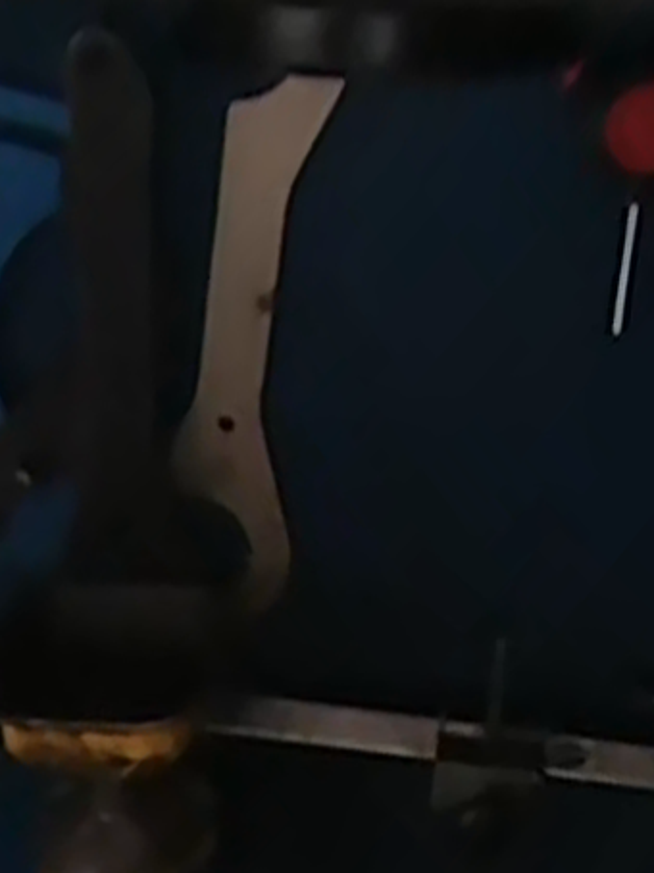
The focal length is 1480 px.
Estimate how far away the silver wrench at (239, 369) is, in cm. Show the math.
Edges: (302, 76), (242, 605)
Physical size parallel to the image plane: about 20.4 cm
Apparent size = sqrt((302 - 242)^2 + (605 - 76)^2) = 532 px
Distance = focal length * physical size / apparent size = 1480 * 20.4 / 532 = 56.8 cm
